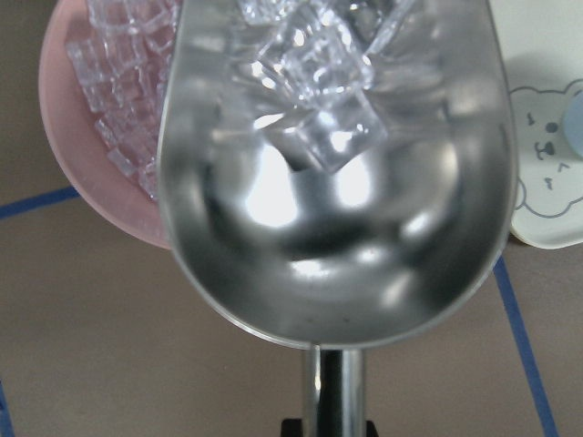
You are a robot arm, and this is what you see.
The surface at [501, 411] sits 314 millimetres from the camera.
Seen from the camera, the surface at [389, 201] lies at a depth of 137 millimetres.
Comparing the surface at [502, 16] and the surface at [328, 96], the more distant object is the surface at [502, 16].
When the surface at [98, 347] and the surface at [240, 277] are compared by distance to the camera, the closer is the surface at [240, 277].
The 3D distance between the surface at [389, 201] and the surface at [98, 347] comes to 279 millimetres.
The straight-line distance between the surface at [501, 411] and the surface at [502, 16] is 302 millimetres.
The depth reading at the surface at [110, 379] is 321 millimetres.
